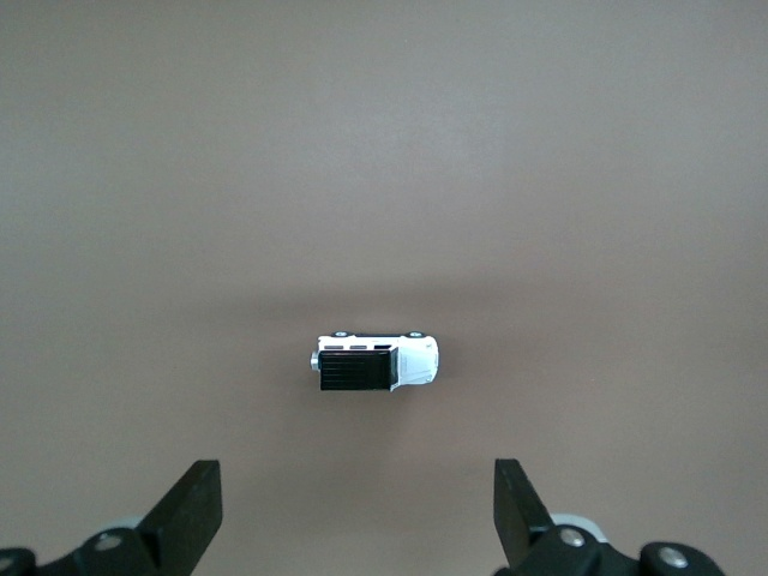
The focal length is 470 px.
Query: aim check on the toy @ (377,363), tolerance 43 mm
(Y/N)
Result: Y
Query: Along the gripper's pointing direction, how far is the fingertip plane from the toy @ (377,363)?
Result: 29.2 cm.
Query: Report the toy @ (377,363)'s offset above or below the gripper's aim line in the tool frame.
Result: Down: 3.2 cm.
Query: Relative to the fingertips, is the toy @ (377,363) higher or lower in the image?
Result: Higher.
